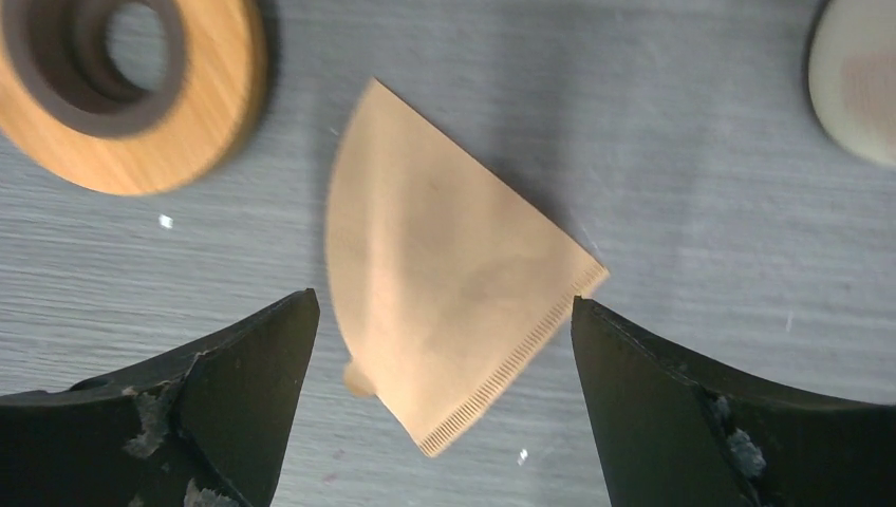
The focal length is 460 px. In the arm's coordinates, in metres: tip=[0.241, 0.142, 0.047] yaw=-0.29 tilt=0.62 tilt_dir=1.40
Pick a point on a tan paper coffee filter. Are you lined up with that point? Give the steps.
Tan paper coffee filter: pixel (459, 271)
Where the gripper would land if it went straight down: (451, 272)
Gap right in the image: about 0.003 m
Gap up in the image: about 0.000 m
Image right, in the arm's axes = (cos(yaw), sin(yaw)) = (cos(-0.29), sin(-0.29)) = (0.958, -0.286)
Image up, in the arm's axes = (-sin(yaw), cos(yaw)) = (0.286, 0.958)
Move = gap right * image right + gap up * image up = 0.003 * (0.958, -0.286) + 0.000 * (0.286, 0.958) = (0.003, -0.001) m
New position = tip + move = (0.241, 0.142) + (0.003, -0.001) = (0.244, 0.141) m
Length of the move = sqrt(0.003^2 + (-0.001)^2) = 0.003 m
Lined up (within 0.02 m)? 0.003 < 0.02, so yes
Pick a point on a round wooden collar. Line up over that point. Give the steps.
Round wooden collar: pixel (126, 139)
Where the gripper would land if it went straight down: (451, 272)
Gap right in the image: about -0.108 m
Gap up in the image: about 0.052 m
Image right, in the arm's axes = (cos(yaw), sin(yaw)) = (cos(-0.29), sin(-0.29)) = (0.958, -0.286)
Image up, in the arm's axes = (-sin(yaw), cos(yaw)) = (0.286, 0.958)
Move = gap right * image right + gap up * image up = -0.108 * (0.958, -0.286) + 0.052 * (0.286, 0.958) = (-0.089, 0.081) m
New position = tip + move = (0.241, 0.142) + (-0.089, 0.081) = (0.152, 0.223) m
Length of the move = sqrt((-0.089)^2 + 0.081^2) = 0.120 m
Lined up to begin with (within 0.02 m)? 0.120 >= 0.02, so no
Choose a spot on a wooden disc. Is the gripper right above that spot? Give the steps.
Wooden disc: pixel (851, 76)
Where the gripper would land if it went straight down: (451, 272)
Gap right in the image: about 0.125 m
Gap up in the image: about 0.072 m
Image right, in the arm's axes = (cos(yaw), sin(yaw)) = (cos(-0.29), sin(-0.29)) = (0.958, -0.286)
Image up, in the arm's axes = (-sin(yaw), cos(yaw)) = (0.286, 0.958)
Move = gap right * image right + gap up * image up = 0.125 * (0.958, -0.286) + 0.072 * (0.286, 0.958) = (0.140, 0.033) m
New position = tip + move = (0.241, 0.142) + (0.140, 0.033) = (0.381, 0.175) m
Length of the move = sqrt(0.140^2 + 0.033^2) = 0.144 m
Lined up (within 0.02 m)? 0.144 >= 0.02, so no
